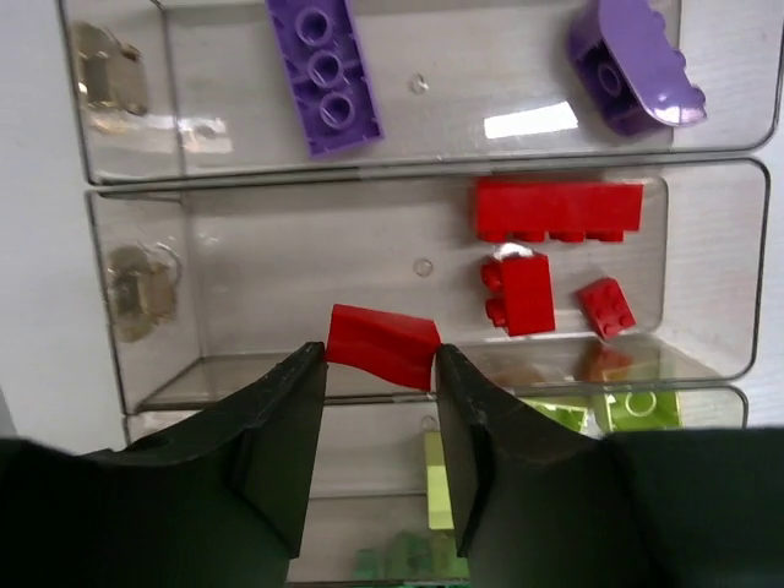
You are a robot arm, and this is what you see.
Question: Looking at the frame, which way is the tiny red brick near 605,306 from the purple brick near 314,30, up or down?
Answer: Down.

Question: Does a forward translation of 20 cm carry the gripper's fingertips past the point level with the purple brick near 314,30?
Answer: Yes.

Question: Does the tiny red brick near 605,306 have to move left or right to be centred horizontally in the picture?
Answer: Left.

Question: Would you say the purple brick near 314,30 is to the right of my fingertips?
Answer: No.

